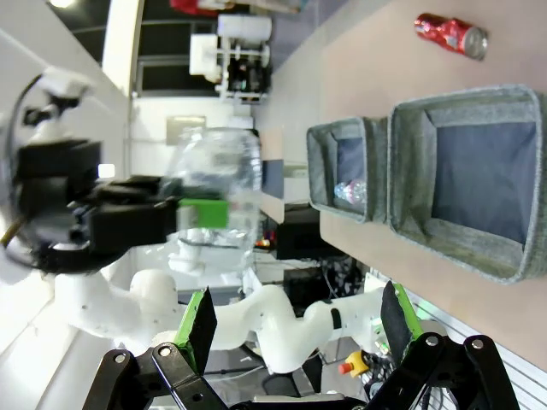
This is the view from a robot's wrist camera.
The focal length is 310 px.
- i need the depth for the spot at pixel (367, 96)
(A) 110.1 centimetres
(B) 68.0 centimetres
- B
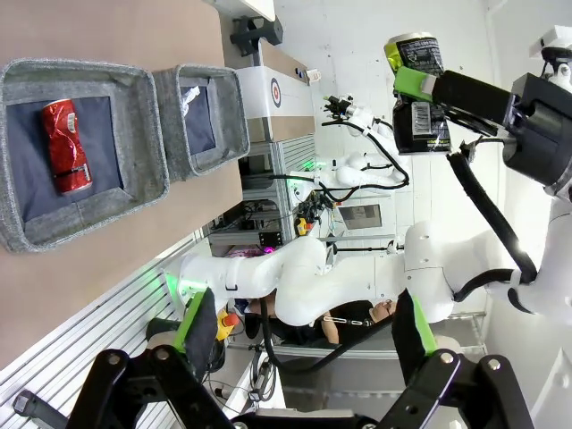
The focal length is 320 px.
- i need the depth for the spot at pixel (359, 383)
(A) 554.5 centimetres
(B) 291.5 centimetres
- B
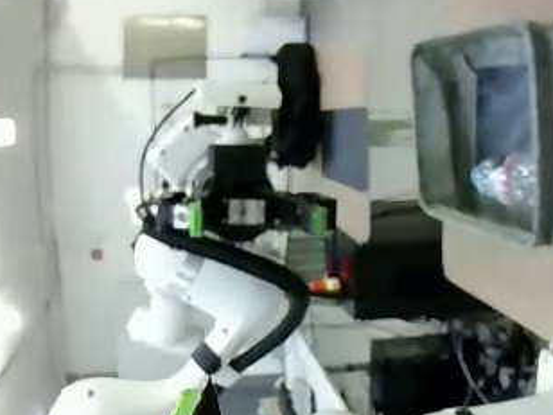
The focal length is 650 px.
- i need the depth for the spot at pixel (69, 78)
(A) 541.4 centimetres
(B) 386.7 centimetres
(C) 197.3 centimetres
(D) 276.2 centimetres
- A
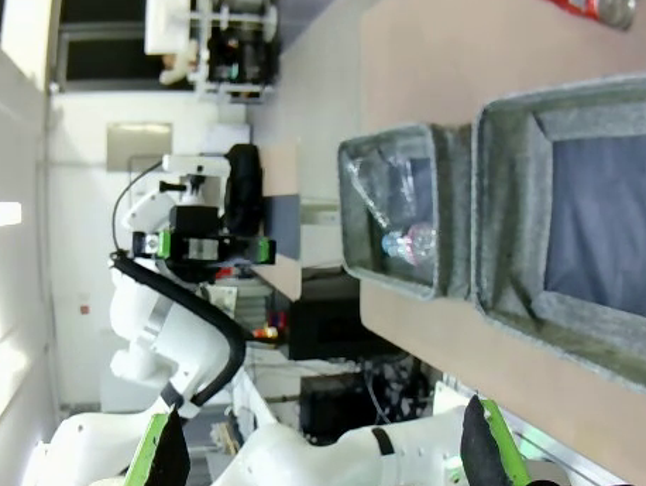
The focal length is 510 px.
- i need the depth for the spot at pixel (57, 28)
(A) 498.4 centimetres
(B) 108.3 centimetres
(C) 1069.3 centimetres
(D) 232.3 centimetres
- A
